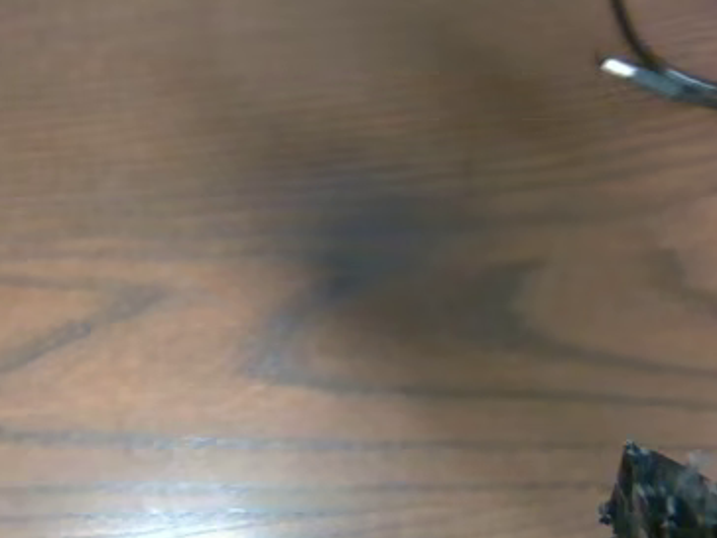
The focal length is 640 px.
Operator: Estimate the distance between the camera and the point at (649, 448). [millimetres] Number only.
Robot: 268
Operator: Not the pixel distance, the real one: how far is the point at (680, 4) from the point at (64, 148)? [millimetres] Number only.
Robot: 288
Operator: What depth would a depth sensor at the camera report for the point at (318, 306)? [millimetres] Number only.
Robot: 271
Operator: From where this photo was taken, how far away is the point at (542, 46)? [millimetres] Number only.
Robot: 306
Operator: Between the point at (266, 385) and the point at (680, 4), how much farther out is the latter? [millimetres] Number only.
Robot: 52
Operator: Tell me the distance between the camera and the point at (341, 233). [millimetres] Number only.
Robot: 279
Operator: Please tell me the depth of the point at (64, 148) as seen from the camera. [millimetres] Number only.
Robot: 279
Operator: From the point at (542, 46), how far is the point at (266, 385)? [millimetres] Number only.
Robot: 196
